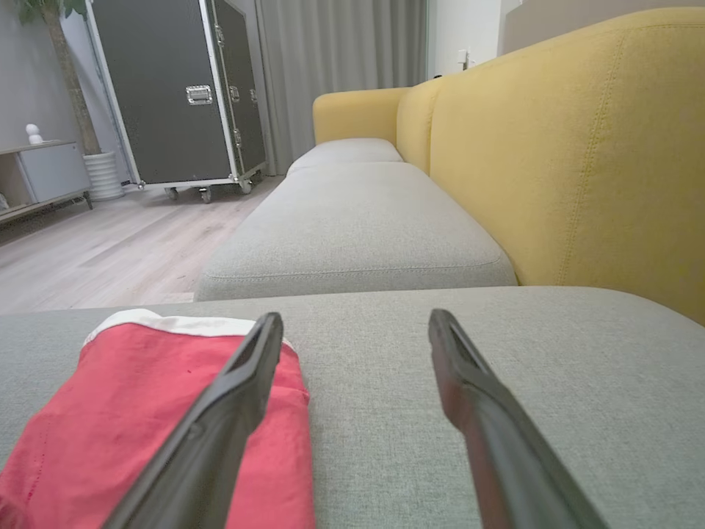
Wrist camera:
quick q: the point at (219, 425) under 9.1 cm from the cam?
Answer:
yep
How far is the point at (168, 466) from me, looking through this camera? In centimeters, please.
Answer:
5.9 cm
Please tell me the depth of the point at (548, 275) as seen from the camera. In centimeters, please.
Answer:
57.2 cm
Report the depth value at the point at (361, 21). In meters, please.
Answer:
3.170 m
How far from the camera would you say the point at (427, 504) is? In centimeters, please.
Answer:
18.0 cm
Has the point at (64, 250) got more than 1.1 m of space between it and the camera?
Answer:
yep
